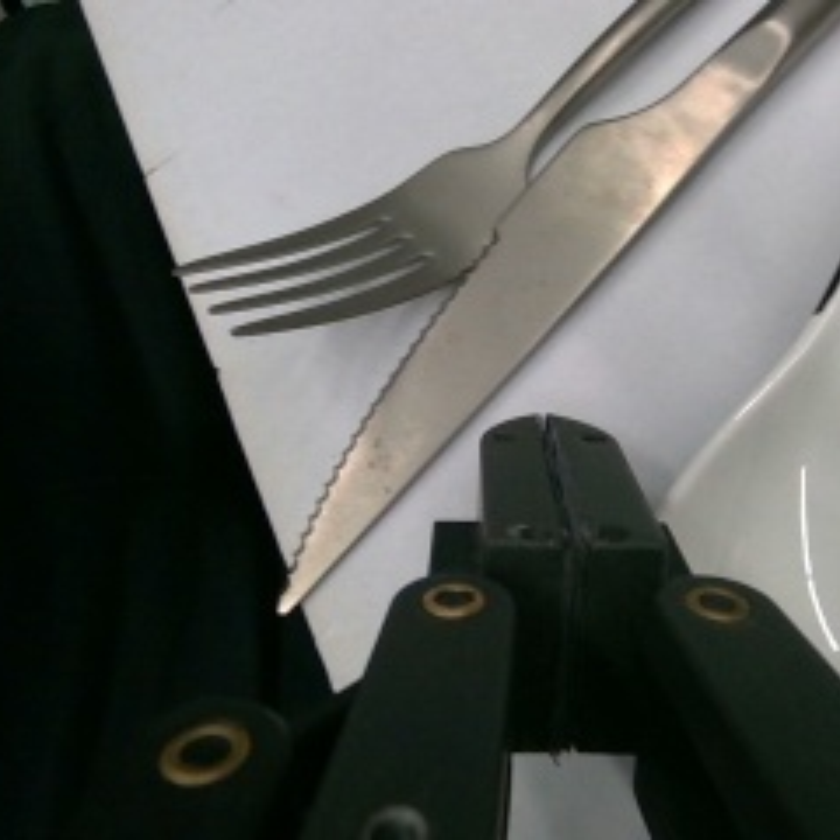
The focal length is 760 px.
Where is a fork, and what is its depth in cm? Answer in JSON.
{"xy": [400, 246], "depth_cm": 13.2}
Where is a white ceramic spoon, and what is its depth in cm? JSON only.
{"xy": [813, 502], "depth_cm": 10.6}
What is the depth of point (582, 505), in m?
0.078
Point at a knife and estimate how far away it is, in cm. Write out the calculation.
Position in the image: (586, 208)
Endpoints: (497, 240), (569, 306)
Span in pixels = √((569 - 497)² + (306 - 240)²) = 98 px
Actual span ≈ 1.7 cm
Depth = focal length · actual span / span in pixels = 760 · 1.7 / 98 = 13.2 cm
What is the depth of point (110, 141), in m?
0.241
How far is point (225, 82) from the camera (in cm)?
15.9
